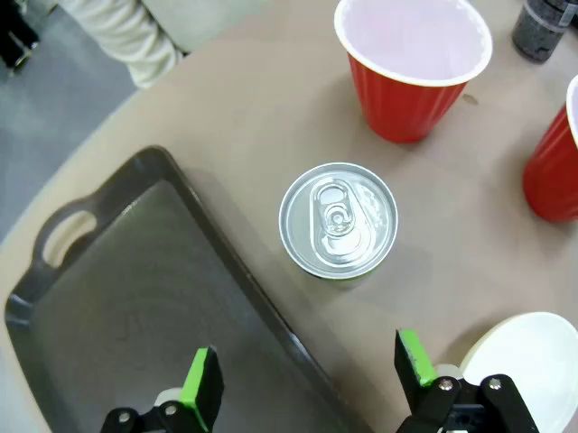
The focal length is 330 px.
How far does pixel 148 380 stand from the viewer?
215 millimetres

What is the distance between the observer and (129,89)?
132.9 cm

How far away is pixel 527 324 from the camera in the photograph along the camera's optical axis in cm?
18.2

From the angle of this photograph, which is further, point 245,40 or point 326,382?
point 245,40

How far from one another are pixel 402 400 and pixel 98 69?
1816mm

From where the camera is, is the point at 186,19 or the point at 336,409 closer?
the point at 336,409

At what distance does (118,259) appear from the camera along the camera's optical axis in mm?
243

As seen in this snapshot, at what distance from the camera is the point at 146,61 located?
1.178 ft

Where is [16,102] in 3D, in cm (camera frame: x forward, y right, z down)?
(141.1, -160.3, -73.4)

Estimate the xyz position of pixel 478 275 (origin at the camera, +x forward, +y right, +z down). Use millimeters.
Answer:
(227, 156, 41)

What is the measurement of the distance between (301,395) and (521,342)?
6.64 inches

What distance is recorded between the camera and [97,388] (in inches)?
8.41

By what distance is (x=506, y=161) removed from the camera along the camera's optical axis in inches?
9.48

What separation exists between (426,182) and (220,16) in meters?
0.307

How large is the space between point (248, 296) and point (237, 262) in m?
0.027

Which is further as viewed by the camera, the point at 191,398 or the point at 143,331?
the point at 143,331

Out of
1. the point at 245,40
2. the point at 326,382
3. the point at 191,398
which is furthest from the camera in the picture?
the point at 245,40

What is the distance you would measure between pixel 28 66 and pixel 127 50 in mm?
1998

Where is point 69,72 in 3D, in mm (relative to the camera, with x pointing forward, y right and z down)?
(1401, -1173, -834)

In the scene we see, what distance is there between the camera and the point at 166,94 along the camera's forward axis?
11.48 inches

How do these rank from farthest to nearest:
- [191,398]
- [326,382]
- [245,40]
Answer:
[245,40] > [326,382] > [191,398]

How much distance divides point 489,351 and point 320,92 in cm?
25.3

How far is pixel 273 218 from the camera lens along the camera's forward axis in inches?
9.88
